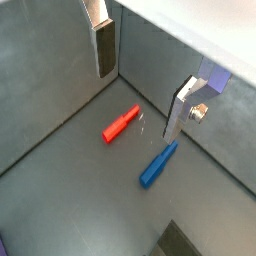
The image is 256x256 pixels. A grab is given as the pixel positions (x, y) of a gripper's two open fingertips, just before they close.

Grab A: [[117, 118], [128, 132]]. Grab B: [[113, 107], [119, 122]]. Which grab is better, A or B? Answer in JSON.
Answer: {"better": "A", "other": "finger_hits_object"}

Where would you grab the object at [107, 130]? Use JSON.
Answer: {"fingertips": [[123, 107], [138, 126]]}

